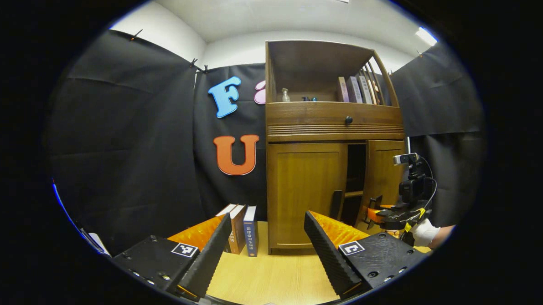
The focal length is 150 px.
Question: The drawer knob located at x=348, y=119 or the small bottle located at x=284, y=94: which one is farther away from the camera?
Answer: The small bottle.

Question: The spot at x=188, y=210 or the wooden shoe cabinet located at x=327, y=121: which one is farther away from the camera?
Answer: The spot at x=188, y=210.

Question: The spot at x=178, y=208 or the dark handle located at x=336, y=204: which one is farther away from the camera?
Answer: The spot at x=178, y=208.

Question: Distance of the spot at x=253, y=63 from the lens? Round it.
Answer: 98 centimeters.

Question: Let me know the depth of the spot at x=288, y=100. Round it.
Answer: 75 centimeters.

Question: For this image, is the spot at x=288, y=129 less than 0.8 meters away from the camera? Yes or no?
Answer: Yes.

